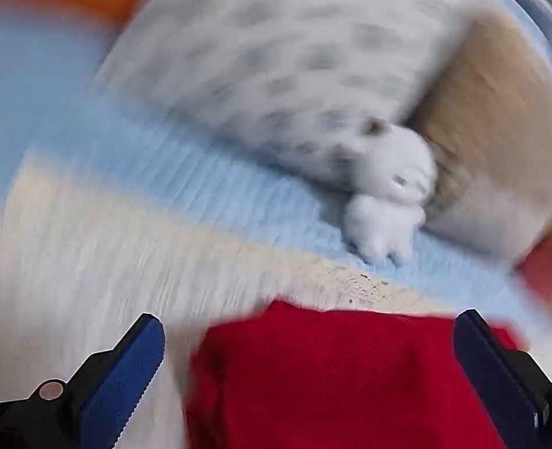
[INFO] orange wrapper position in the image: No orange wrapper in view
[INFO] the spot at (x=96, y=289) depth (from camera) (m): 0.246
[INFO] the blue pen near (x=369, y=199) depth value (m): No blue pen in this image
